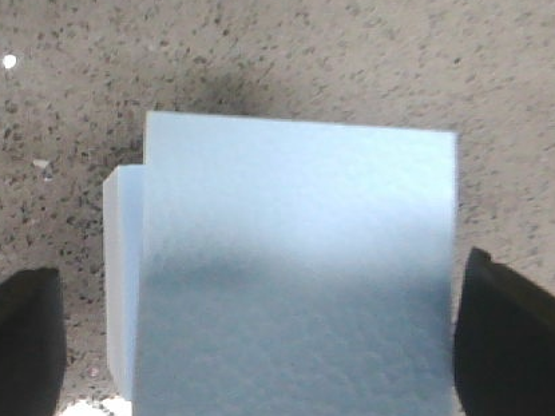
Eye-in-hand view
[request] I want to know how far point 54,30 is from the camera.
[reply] 225 millimeters
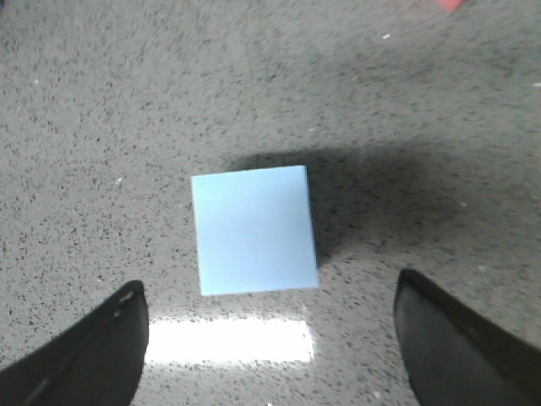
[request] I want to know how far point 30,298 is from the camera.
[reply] 285 millimeters
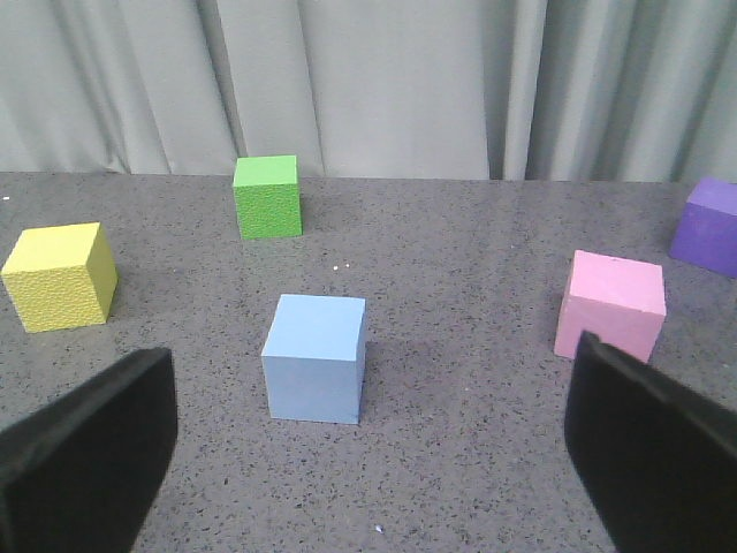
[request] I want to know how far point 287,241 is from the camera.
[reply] 566 millimeters
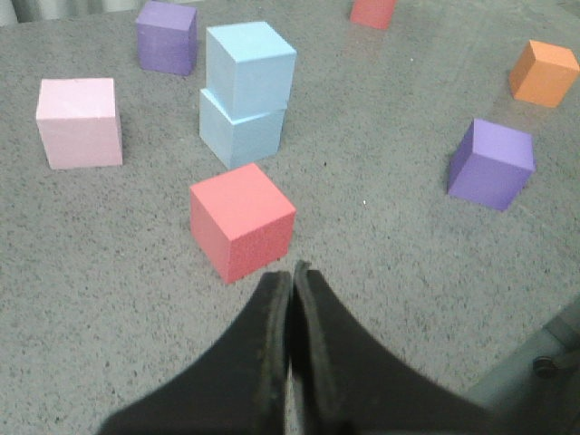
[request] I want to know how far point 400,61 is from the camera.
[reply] 650 millimeters
